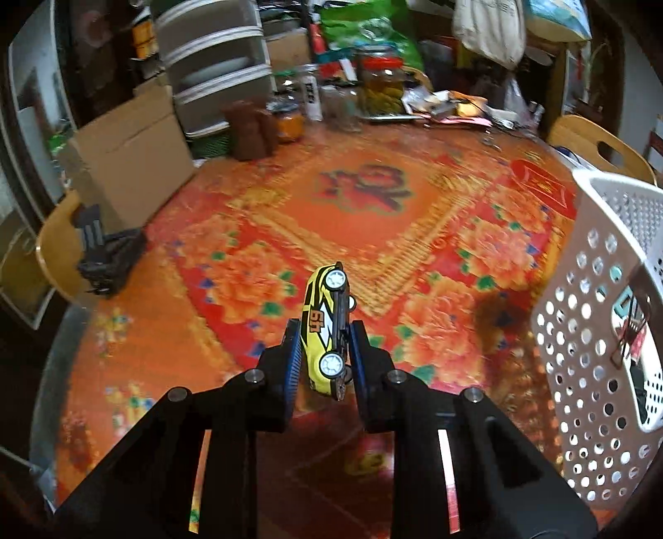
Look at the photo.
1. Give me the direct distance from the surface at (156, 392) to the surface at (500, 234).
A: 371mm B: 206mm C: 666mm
A
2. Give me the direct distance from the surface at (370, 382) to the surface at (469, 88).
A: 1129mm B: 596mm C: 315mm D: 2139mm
A
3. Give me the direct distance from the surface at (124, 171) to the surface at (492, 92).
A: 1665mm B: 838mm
B
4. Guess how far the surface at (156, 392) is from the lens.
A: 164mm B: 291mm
A
